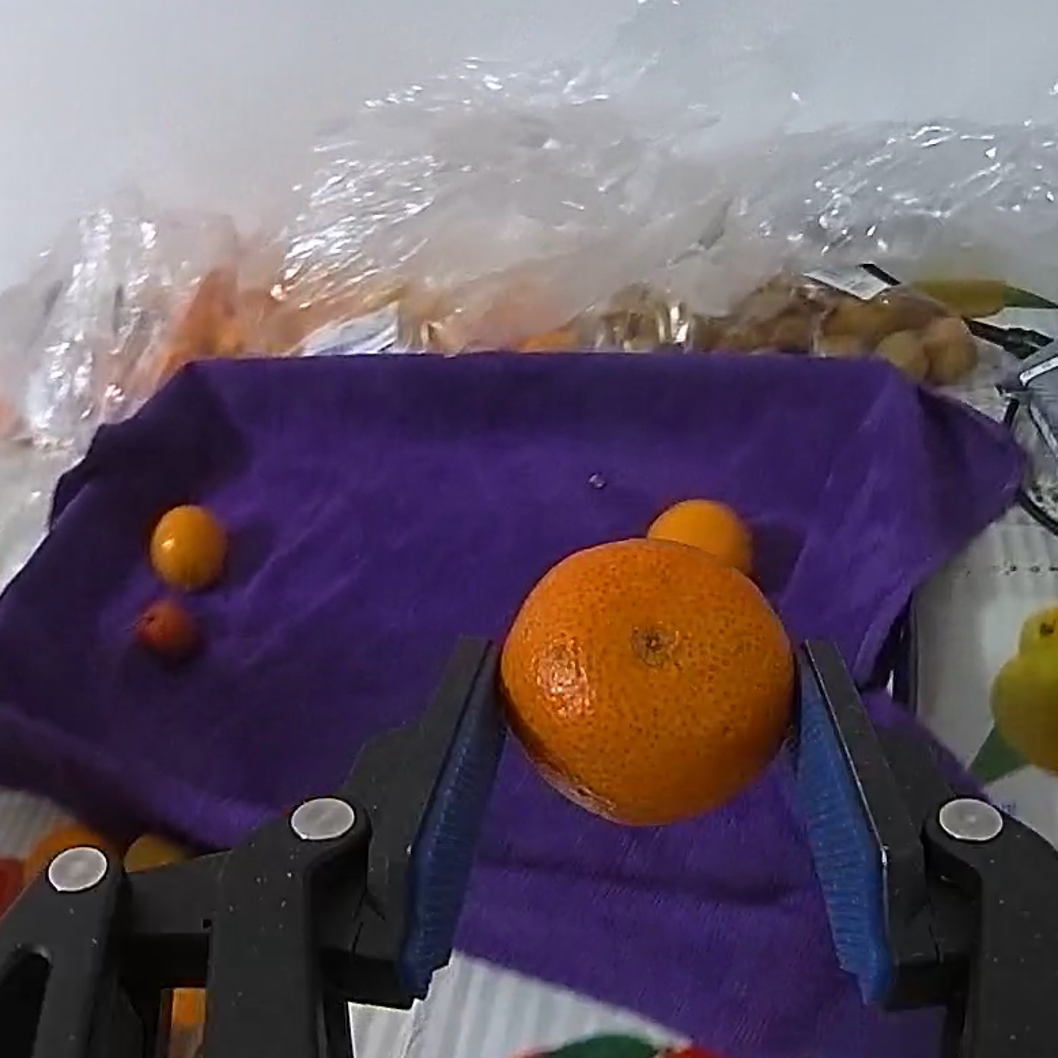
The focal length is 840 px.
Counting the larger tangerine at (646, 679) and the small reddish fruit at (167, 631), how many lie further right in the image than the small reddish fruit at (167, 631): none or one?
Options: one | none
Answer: one
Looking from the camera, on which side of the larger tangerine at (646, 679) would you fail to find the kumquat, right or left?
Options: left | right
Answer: right
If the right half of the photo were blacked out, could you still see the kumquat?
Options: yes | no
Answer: yes
